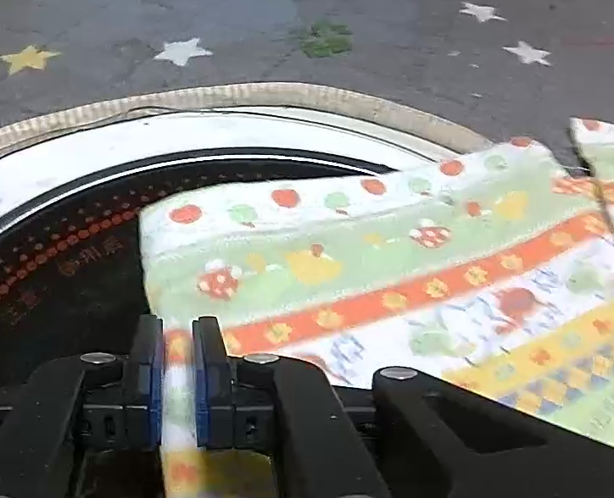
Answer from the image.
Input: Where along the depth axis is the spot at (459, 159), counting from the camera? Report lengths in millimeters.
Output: 242 mm
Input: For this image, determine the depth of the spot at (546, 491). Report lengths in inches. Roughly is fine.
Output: 3 in
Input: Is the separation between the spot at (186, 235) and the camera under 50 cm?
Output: yes
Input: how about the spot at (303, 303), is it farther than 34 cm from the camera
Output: no
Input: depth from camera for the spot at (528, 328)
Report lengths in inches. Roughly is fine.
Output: 8 in
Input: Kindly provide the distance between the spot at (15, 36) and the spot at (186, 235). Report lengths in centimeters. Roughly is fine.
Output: 17 cm
